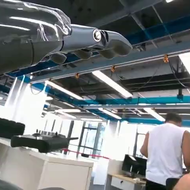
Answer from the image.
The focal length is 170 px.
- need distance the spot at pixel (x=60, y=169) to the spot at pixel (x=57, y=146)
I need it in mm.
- 94 mm
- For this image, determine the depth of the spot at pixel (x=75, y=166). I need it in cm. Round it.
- 58 cm
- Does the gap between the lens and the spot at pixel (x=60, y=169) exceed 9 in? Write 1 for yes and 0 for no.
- 1
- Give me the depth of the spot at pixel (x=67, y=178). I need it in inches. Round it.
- 22 in
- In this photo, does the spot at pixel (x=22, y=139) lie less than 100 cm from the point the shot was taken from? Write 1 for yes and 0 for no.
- 1
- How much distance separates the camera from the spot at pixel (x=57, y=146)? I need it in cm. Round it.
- 61 cm
